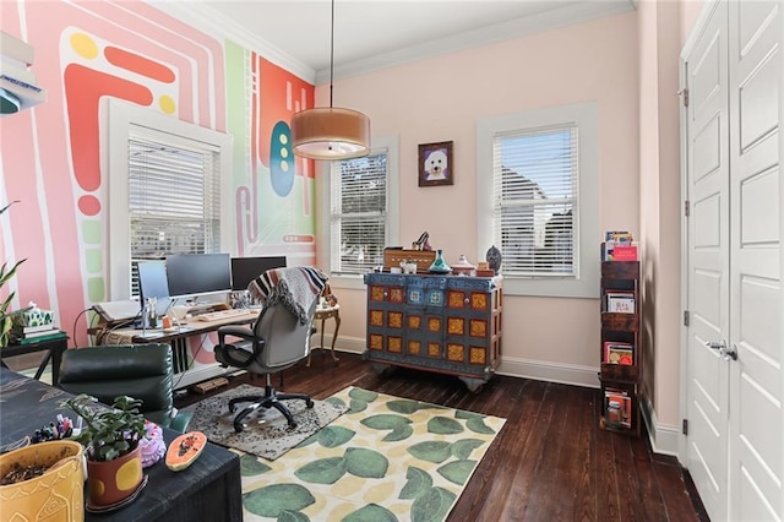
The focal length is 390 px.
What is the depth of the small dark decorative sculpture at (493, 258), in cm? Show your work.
Edges: (496, 246), (494, 274)
Physical span ≈ 26.4 cm
Span in pixels = sqrt((496 - 494)^2 + (274 - 246)^2) = 28 px
Depth = focal length * physical span / span in pixels = 390 * 26.4 / 28 = 367.7 cm
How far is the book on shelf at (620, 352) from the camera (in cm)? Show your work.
Edges: (603, 353), (633, 353)
Physical span ≈ 21.4 cm
Span in pixels = 633 - 603 = 30 px
Depth = focal length * physical span / span in pixels = 390 * 21.4 / 30 = 278.2 cm
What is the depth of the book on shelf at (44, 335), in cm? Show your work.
Edges: (15, 340), (67, 333)
Physical span ≈ 32.7 cm
Span in pixels = sqrt((67 - 15)^2 + (340 - 333)^2) = 52 px
Depth = focal length * physical span / span in pixels = 390 * 32.7 / 52 = 245.3 cm
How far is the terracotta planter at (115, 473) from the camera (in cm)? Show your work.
Edges: (139, 447), (89, 508)
Physical span ≈ 15.6 cm
Span in pixels = sqrt((139 - 89)^2 + (508 - 447)^2) = 79 px
Depth = focal length * physical span / span in pixels = 390 * 15.6 / 79 = 77.0 cm
